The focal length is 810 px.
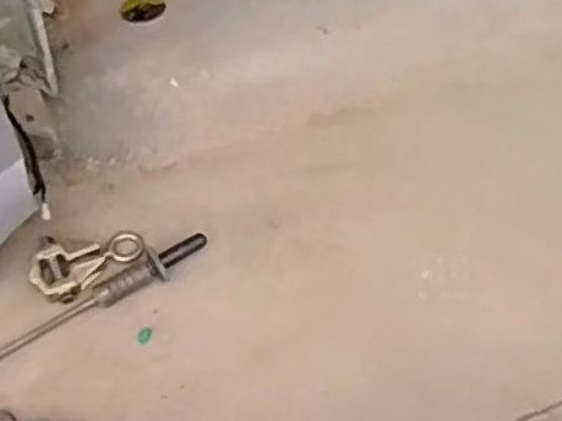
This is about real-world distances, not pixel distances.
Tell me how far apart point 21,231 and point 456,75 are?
0.92 meters

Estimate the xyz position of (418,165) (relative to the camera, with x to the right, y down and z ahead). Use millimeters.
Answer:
(266, -85, 1628)

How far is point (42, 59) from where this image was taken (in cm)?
145.8

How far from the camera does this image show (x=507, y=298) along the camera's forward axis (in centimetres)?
152.3

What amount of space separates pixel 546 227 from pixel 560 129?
0.751ft

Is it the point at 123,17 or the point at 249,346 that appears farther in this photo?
the point at 123,17

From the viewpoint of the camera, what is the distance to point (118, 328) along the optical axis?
55.31 inches

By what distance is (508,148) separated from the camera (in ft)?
5.48

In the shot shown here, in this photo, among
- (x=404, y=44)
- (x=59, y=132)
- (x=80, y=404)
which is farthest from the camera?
(x=404, y=44)

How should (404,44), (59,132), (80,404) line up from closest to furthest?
(80,404), (59,132), (404,44)

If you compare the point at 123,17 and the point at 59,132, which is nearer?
the point at 59,132

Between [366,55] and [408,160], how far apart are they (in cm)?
23.5

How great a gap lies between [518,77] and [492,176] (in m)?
0.24

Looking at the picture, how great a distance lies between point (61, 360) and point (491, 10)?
1132mm

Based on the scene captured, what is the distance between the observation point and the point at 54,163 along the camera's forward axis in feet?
4.98

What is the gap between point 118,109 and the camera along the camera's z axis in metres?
1.59

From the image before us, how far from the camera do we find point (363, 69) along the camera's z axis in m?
1.68

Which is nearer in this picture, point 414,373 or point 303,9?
point 414,373

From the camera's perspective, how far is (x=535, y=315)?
1.50 m

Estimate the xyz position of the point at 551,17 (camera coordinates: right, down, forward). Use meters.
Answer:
(0.560, -0.398, 1.785)

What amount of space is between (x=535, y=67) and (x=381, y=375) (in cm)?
74.6

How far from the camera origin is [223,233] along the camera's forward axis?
4.948 feet

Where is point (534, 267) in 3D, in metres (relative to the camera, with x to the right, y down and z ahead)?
(0.470, 0.109, 1.551)
